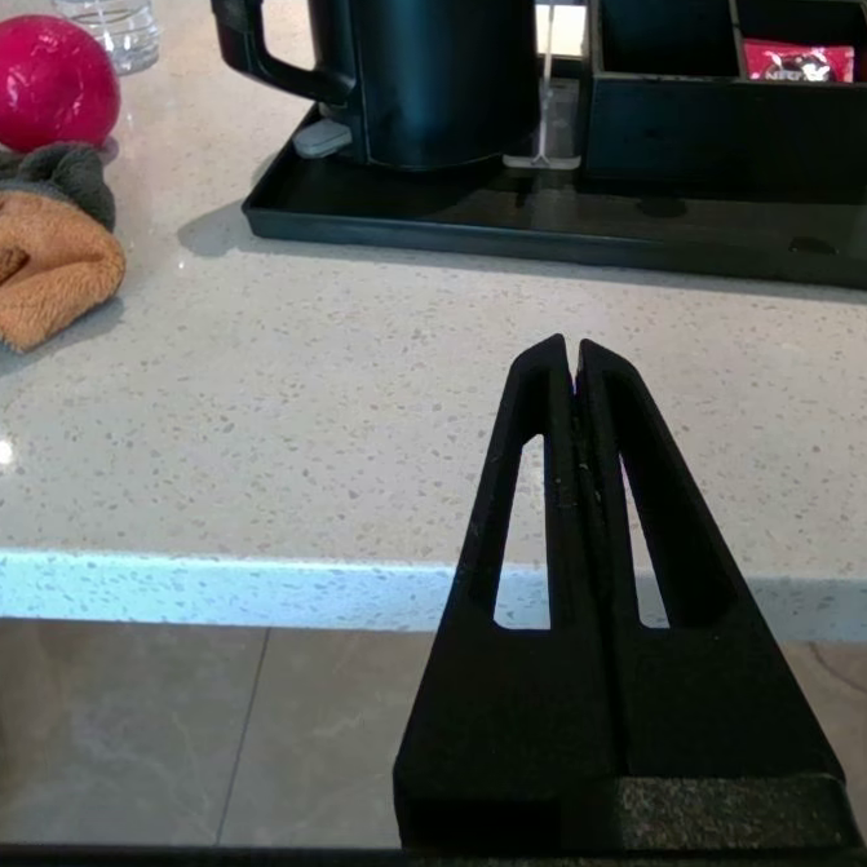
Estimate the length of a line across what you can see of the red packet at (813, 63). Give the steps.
True span ≈ 6.2 cm
Endpoints: (746, 58), (853, 66)
Apparent span = √((853 − 746)² + (66 − 58)²) = 107 px
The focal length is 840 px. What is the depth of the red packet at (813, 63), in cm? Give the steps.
Depth = focal length × true span ÷ apparent span = 840 × 6.2 ÷ 107 = 48.7 cm
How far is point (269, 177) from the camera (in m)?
0.46
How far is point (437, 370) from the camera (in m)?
0.37
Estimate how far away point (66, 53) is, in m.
0.45
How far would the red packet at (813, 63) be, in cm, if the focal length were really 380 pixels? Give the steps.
Depth = focal length × true span ÷ apparent span = 380 × 6.2 ÷ 107 = 22.0 cm
